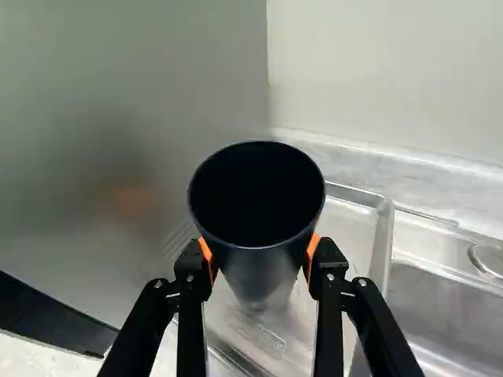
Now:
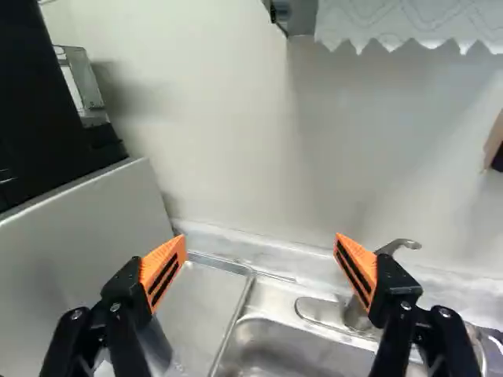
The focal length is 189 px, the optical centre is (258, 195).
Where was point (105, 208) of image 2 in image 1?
[209, 33]
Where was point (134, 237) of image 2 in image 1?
[236, 119]
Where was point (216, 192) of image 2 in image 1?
[352, 68]
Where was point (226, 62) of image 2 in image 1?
out of view
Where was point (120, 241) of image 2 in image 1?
[222, 116]
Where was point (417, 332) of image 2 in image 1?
on the gripper
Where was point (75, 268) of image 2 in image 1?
[166, 130]
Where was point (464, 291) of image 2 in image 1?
out of view
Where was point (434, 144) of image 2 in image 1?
out of view
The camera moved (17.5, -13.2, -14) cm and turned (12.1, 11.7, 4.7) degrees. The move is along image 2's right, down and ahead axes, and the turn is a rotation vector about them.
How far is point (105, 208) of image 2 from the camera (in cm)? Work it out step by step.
Match in image 1: (209, 33)
Lens distortion: small
Corrected for the turn = (209, 33) rotated by (-12.1, -11.7, -4.7) degrees = (164, 89)
Disparity in y = 89 - 208 = -119 px
Pixels from centre = 89 - 195 = -106 px
Depth = (focal length * move down - pixels from centre * move ahead) / disparity = (189 * (-13.2) - (-106) * (-14)) / (-119) = (-2494.8 - 1484) / (-119) = -3978.8 / (-119) = 33.4 cm
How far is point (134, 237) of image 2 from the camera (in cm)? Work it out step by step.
Match in image 1: (236, 119)
Lens distortion: small
Corrected for the turn = (236, 119) rotated by (-12.1, -11.7, -4.7) degrees = (193, 164)
Disparity in y = 164 - 237 = -73 px
Pixels from centre = 164 - 195 = -31 px
Depth = (focal length * move down - pixels from centre * move ahead) / disparity = (189 * (-13.2) - (-31) * (-14)) / (-73) = (-2494.8 - 434) / (-73) = -2928.8 / (-73) = 40.1 cm
